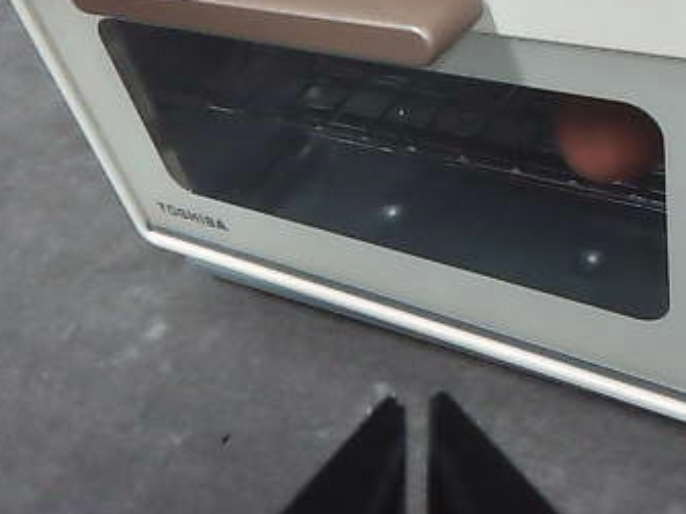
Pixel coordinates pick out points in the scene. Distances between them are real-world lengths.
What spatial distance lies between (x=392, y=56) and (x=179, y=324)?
0.831ft

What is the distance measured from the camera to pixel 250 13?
25.3cm

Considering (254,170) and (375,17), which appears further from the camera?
(254,170)

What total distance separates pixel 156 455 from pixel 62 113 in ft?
1.015

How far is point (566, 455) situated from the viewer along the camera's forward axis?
1.140ft

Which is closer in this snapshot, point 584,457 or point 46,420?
point 584,457

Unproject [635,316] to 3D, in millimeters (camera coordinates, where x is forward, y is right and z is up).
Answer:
(299, 96, -20)

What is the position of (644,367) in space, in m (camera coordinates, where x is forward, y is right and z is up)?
(0.313, 0.103, -0.038)

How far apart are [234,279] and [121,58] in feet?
0.413

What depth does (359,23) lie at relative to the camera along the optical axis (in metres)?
0.232

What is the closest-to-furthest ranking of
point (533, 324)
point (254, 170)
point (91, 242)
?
point (533, 324)
point (254, 170)
point (91, 242)

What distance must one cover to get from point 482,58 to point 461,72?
1.0 centimetres

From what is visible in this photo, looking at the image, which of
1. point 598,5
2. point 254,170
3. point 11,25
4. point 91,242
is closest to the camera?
point 598,5

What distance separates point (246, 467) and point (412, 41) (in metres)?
0.216

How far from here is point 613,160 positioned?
0.265 meters

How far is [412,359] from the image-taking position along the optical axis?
0.400m

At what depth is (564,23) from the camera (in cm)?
22.8

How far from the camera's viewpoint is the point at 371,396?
39.2 cm

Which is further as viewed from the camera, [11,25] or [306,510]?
[11,25]

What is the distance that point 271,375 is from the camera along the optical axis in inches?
16.32

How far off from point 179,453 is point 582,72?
0.243m

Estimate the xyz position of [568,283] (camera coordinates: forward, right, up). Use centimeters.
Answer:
(31.2, 7.7, -0.9)

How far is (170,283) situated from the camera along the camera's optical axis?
47.5 centimetres
